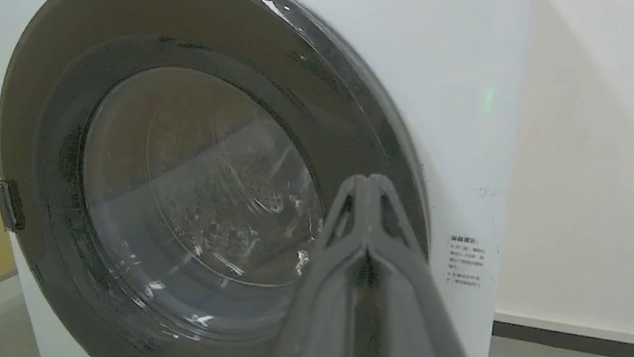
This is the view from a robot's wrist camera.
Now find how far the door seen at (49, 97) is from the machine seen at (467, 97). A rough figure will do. 41 cm.
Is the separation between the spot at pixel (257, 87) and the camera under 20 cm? No.
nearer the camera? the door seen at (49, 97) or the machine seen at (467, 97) The machine.
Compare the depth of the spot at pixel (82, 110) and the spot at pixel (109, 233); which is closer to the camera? The spot at pixel (82, 110).
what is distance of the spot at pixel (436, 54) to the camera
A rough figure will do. 29 cm.
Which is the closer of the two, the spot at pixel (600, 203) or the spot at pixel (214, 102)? The spot at pixel (214, 102).
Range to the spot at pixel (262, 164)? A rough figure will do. 43 cm.
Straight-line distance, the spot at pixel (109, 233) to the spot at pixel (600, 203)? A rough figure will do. 84 cm.
